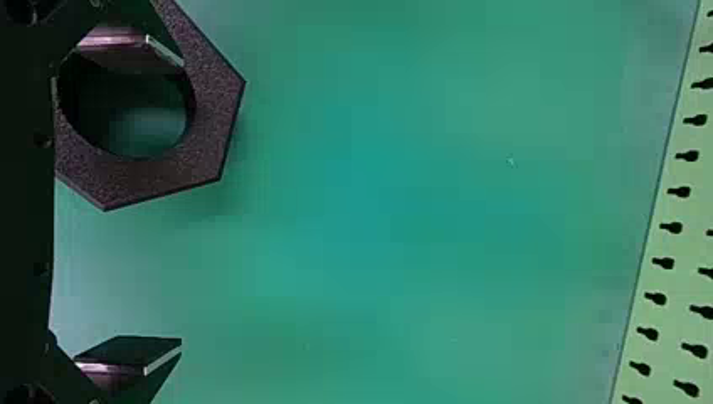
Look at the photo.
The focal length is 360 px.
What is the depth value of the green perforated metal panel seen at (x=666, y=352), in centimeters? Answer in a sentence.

The camera is 48.4 centimeters from the green perforated metal panel seen at (x=666, y=352).

